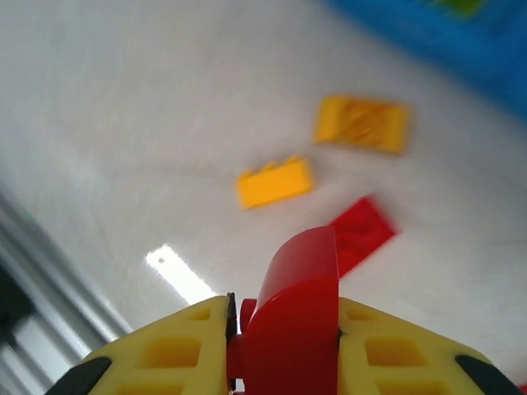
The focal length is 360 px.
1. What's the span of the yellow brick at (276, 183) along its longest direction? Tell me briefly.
I'd say 0.049 m.
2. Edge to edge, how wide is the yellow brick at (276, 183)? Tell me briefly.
About 0.025 m across.
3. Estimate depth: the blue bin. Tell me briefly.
About 0.180 m from the camera.
